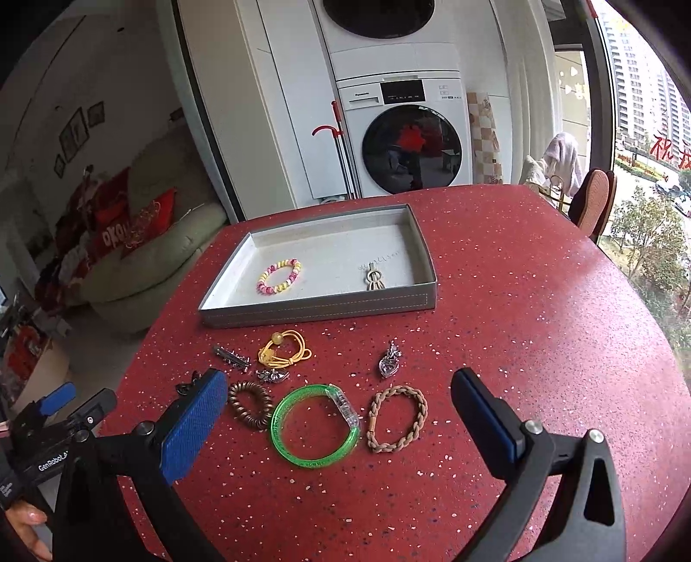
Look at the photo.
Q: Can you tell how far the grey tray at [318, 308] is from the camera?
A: 11.4 inches
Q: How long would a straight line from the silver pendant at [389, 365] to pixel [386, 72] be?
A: 49.7 inches
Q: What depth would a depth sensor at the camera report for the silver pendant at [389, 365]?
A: 9.2 inches
